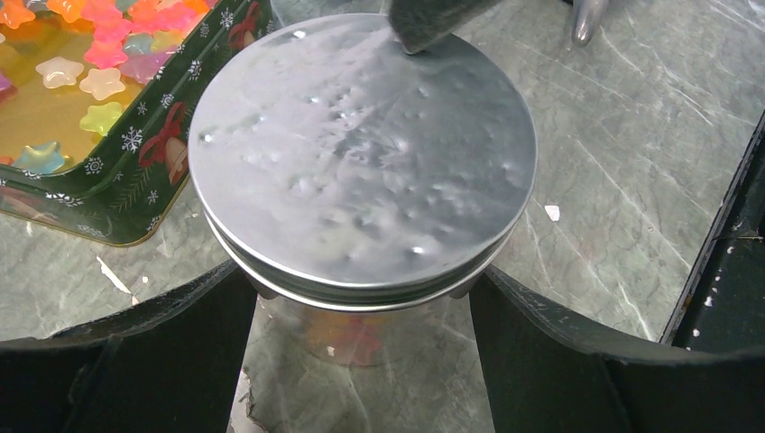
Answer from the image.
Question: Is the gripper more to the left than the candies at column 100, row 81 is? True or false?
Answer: False.

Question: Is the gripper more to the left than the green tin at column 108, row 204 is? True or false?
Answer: False.

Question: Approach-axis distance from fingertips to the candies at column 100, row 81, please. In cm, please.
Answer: Around 11 cm.

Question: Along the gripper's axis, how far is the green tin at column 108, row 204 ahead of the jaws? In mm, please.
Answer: Around 19 mm.

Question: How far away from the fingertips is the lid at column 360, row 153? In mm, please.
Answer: Around 69 mm.

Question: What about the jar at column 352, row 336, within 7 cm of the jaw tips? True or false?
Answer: True.

